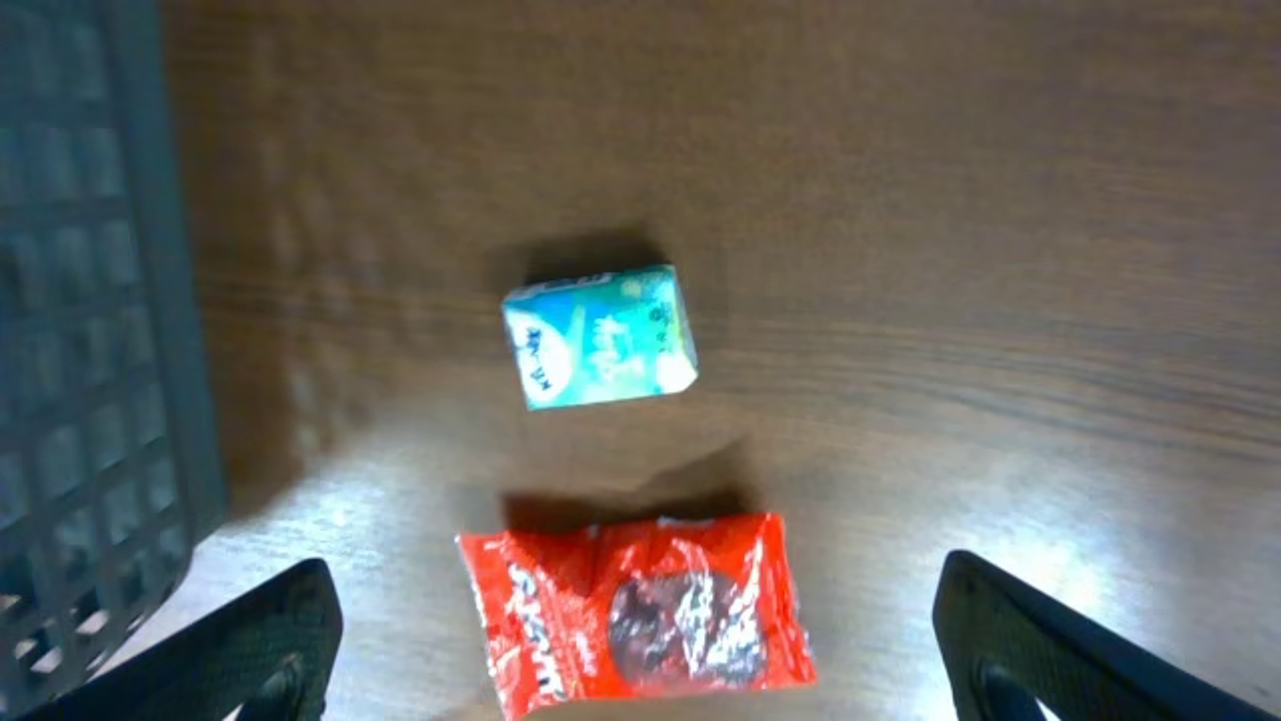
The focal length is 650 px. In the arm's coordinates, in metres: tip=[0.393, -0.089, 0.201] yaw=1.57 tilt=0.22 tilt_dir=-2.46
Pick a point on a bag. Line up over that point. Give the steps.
Bag: at (637, 609)
Spot straight below the gripper: (705, 308)
Gap right in the image ≈ -0.025 m
Gap up in the image ≈ -0.141 m
Image right, in the arm's axes = (cos(yaw), sin(yaw)) = (cos(1.57), sin(1.57)) = (0.001, 1.000)
Image up, in the arm's axes = (-sin(yaw), cos(yaw)) = (-1.000, 0.001)
Move = gap right × image right + gap up × image up = -0.025 × (0.001, 1.000) + (-0.141) × (-1.000, 0.001) = (0.141, -0.025) m
Target = tip + move = (0.393, -0.089) + (0.141, -0.025) = (0.534, -0.114) m
Length of the move = √(0.141² + (-0.025)²) = 0.143 m
Lined up already (within 0.02 m)? 0.143 ≥ 0.02, so no
